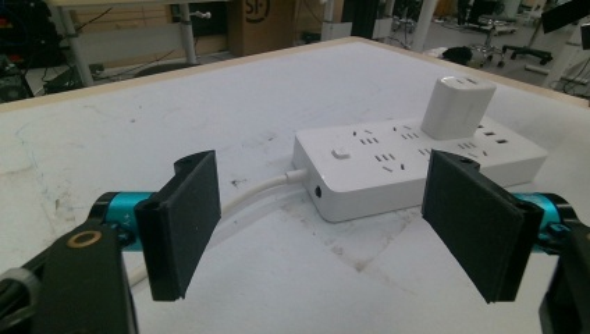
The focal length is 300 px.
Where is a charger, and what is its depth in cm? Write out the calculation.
Position in the image: (457, 105)
Edges: (447, 139), (468, 77)
Size in the image = sqrt((468 - 447)^2 + (139 - 77)^2) = 65 px
Real size ≈ 5.5 cm
Distance = focal length * real size / size in the image = 300 * 5.5 / 65 = 25.4 cm
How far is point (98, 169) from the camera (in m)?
0.252
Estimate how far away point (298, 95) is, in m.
0.402
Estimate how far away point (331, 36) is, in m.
2.220
